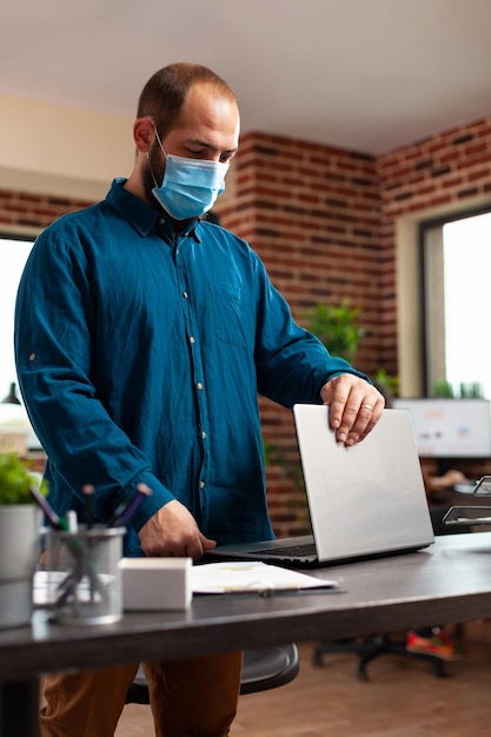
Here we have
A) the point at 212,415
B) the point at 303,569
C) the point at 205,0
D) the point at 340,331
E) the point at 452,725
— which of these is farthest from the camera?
the point at 340,331

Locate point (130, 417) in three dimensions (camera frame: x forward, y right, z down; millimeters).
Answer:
(1605, -196, 83)

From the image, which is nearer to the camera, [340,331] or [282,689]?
[282,689]

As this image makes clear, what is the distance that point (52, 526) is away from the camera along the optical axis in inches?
36.6

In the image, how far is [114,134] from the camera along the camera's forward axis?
18.3ft

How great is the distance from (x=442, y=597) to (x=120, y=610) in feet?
1.23

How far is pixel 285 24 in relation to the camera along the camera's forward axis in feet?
14.1

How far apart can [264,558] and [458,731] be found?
239 cm

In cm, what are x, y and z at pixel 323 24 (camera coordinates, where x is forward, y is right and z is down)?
(431, 35, -157)

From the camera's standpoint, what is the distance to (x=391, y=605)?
103cm

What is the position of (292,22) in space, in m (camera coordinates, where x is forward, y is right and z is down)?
(4.30, 0.21, -1.57)

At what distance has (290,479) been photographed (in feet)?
18.6

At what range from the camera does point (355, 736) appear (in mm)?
3383

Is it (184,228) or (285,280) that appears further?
(285,280)

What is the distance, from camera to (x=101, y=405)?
145 cm

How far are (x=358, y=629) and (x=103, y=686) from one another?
0.58m

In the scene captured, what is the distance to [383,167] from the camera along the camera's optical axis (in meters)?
6.23

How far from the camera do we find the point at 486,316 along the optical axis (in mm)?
5809

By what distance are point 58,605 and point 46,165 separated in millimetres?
4746

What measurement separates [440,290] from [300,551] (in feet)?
16.1

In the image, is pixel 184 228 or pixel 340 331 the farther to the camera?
pixel 340 331

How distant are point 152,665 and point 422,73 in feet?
13.2

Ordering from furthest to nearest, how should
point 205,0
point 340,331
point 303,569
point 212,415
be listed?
1. point 340,331
2. point 205,0
3. point 212,415
4. point 303,569
